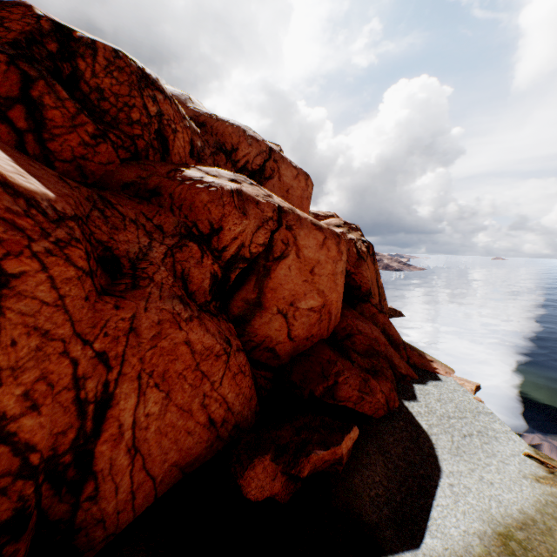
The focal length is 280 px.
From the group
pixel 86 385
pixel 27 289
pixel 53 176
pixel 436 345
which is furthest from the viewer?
pixel 436 345

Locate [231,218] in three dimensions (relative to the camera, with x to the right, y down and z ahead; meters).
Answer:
(-2.54, -3.26, 15.22)

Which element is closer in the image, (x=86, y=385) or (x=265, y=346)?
(x=86, y=385)

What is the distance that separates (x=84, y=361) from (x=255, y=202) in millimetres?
12279

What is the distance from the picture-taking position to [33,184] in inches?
295

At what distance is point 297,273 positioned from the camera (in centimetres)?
1973

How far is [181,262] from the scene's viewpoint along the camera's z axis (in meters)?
13.3

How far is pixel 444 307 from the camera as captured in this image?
5838 cm

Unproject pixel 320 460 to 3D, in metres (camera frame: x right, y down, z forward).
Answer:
(1.65, 7.12, 10.88)

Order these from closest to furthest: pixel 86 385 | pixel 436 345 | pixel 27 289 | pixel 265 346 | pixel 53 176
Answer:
1. pixel 27 289
2. pixel 86 385
3. pixel 53 176
4. pixel 265 346
5. pixel 436 345

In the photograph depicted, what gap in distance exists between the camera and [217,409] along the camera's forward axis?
40.7 feet

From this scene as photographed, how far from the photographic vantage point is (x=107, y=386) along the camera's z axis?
8875 millimetres

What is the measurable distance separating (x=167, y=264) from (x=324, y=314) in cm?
1244

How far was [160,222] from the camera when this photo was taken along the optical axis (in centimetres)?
1345

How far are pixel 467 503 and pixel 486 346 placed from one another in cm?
2953

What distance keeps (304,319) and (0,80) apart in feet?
62.9

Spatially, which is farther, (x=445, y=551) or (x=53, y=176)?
(x=445, y=551)

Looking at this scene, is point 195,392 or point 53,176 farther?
point 195,392

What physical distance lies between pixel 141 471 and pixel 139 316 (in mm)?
5318

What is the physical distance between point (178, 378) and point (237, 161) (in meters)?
22.8

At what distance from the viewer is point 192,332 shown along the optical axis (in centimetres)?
1182

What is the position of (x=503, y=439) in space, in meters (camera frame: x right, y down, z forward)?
(14.21, 10.20, 17.59)

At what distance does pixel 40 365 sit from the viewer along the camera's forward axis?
23.1 ft
